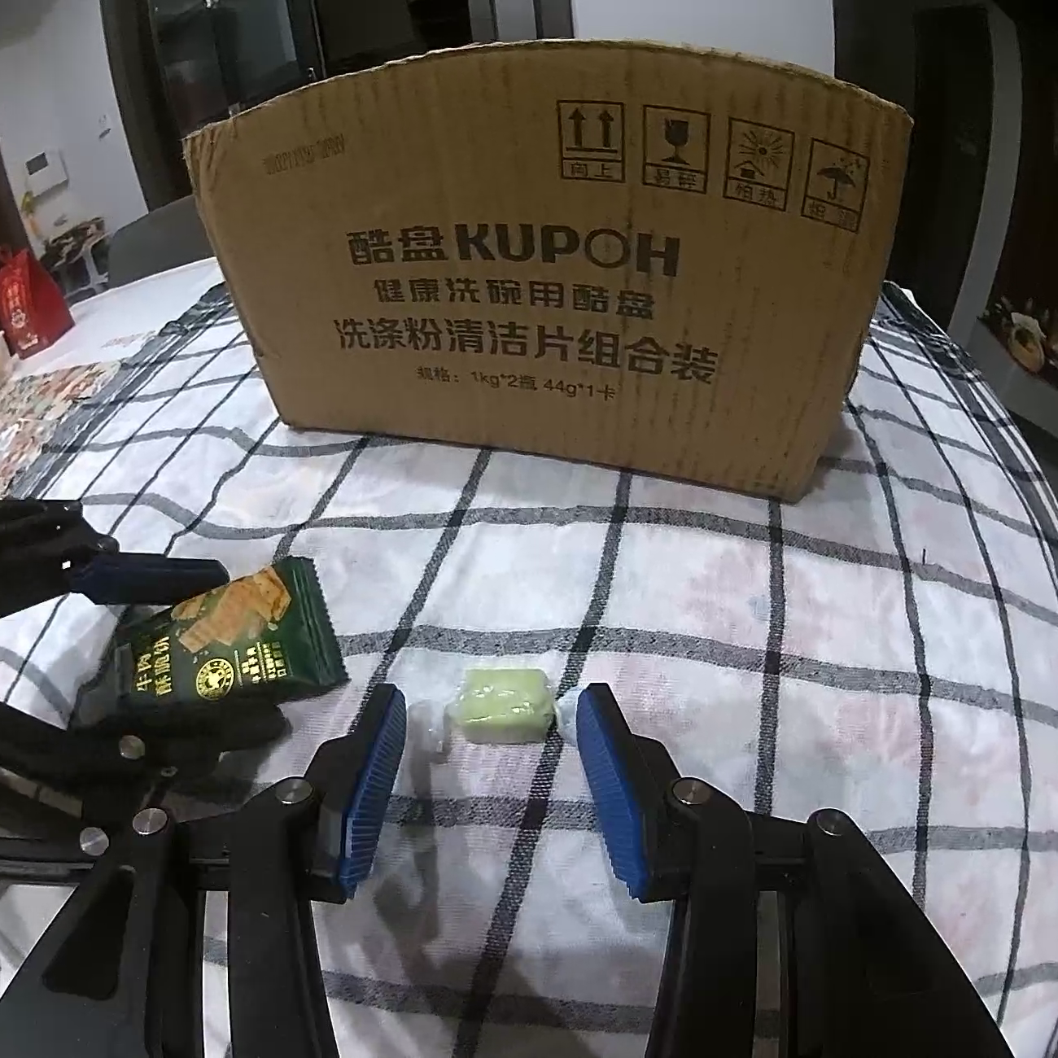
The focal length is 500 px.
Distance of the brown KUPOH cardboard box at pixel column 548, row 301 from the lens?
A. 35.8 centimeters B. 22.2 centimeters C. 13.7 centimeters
C. 13.7 centimeters
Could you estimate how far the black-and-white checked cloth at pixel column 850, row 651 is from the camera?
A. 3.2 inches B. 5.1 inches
B. 5.1 inches
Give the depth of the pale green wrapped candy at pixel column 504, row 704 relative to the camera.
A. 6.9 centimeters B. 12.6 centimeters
B. 12.6 centimeters
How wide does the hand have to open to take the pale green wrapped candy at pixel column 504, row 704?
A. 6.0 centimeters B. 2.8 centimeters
B. 2.8 centimeters
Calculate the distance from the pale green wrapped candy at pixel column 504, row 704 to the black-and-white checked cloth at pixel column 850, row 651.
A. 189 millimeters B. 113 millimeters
B. 113 millimeters
